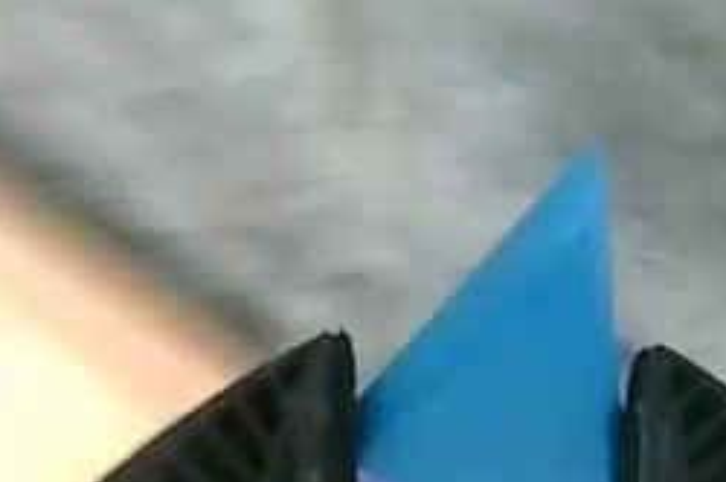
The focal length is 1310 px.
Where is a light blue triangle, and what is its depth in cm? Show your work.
Position in the image: (498, 387)
Edges: (363, 403), (618, 388)
Apparent size = √((618 − 363)² + (403 − 388)²) = 255 px
Actual size ≈ 2.5 cm
Depth = focal length × actual size ÷ apparent size = 1310 × 2.5 ÷ 255 = 12.8 cm
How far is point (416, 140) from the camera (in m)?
0.16
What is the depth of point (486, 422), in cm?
12.2
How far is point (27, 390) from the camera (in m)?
0.16
